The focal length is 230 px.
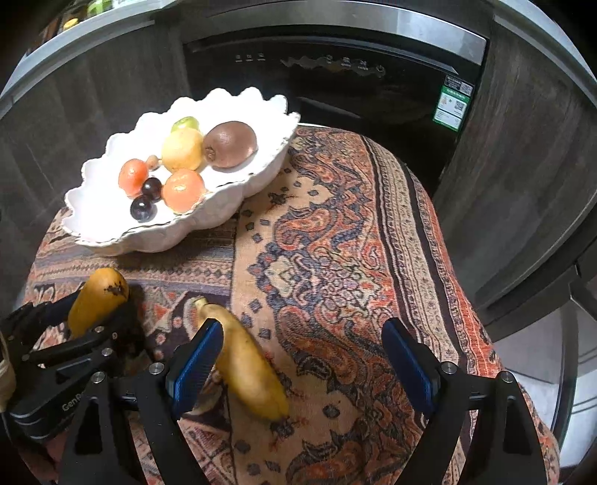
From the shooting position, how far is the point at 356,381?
13.1 cm

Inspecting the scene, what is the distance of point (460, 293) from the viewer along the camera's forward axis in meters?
0.165

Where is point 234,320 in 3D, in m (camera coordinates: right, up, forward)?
(-0.044, -0.042, 0.143)

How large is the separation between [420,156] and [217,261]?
0.364m

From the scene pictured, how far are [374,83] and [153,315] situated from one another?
16.28 inches

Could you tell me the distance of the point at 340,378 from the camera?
0.133 metres

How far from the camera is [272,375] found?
0.121m

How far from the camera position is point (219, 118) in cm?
27.2

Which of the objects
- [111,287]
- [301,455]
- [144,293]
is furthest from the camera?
[144,293]

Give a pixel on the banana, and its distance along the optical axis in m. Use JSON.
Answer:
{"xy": [243, 358], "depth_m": 0.122}

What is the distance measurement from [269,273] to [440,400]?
0.484 feet

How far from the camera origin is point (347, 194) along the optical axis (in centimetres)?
23.0

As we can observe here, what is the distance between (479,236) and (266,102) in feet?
1.540

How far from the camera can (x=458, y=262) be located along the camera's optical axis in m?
0.472

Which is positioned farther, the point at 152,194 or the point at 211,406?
the point at 152,194

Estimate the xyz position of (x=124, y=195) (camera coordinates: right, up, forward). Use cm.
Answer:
(-22.8, 7.9, 22.5)

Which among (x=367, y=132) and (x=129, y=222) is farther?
(x=367, y=132)

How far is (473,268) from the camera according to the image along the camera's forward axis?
45.5 centimetres
